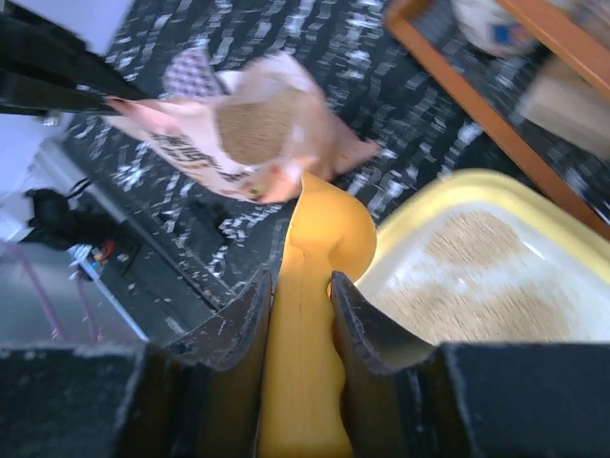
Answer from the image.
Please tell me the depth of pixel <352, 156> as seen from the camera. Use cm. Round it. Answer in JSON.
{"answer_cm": 49}
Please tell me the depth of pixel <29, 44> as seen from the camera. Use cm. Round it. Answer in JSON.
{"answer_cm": 24}
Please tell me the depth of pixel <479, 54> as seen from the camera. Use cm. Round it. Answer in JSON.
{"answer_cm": 45}
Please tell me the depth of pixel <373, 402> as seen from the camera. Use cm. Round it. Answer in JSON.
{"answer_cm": 6}
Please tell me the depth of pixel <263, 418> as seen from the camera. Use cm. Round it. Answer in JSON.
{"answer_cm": 9}
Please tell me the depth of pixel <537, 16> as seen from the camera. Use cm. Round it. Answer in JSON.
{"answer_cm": 29}
